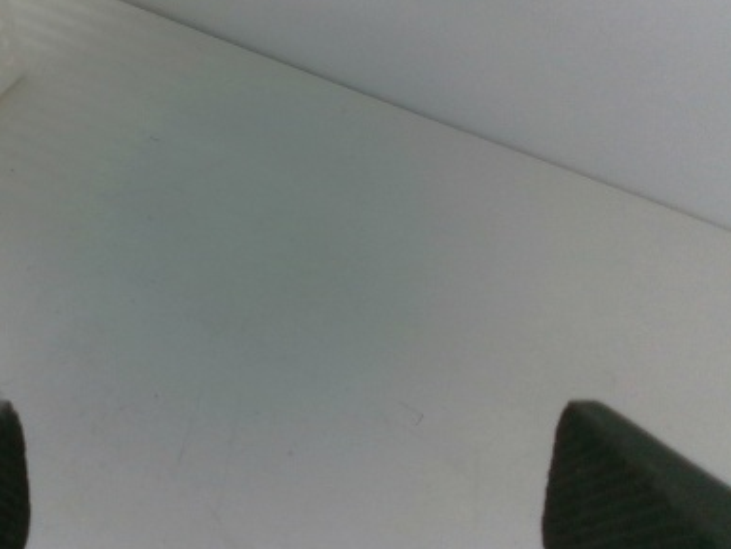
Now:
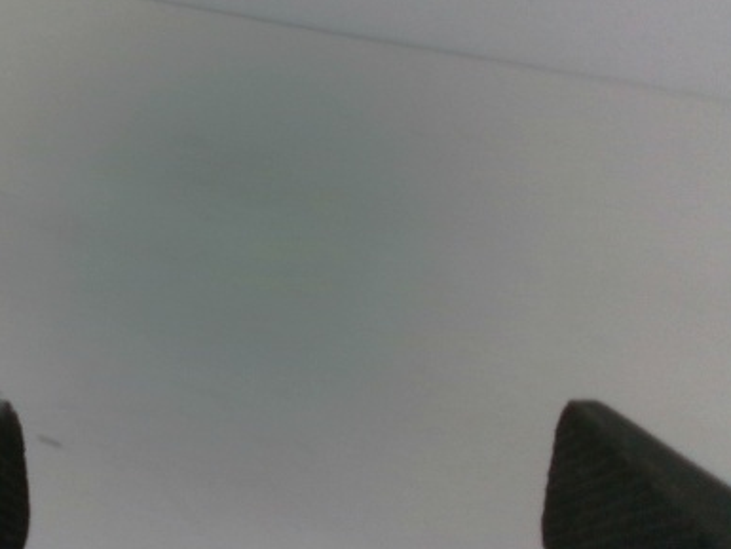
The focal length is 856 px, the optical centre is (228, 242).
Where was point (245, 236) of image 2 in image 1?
hidden
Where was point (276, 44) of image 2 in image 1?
[699, 231]
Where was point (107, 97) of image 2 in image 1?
[508, 284]
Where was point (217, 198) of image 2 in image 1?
hidden
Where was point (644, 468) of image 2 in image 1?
on the gripper
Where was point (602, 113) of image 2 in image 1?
out of view
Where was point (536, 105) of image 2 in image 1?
out of view
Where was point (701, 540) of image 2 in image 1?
on the gripper
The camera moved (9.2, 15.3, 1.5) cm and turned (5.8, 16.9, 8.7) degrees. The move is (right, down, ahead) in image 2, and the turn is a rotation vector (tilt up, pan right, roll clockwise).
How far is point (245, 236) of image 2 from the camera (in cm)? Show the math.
Match in image 1: hidden, so can't triangulate
Estimated depth ≈ 43.9 cm
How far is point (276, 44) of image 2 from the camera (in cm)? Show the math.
Match in image 1: (699, 231)
Lens distortion: small
With the camera's turn undone = (699, 231) rotated by (-5.8, -16.9, -8.7) degrees = (410, 269)
Disparity in y = 269 - 44 = 225 px
Pixels from centre = 269 - 242 = 27 px
Depth = (focal length · move down - pixels from centre · move ahead) / disparity = (856 · 15.3 - 27 · 1.5) / 225 = (13096.8 - 40.5) / 225 = 13056.3 / 225 = 58.0 cm
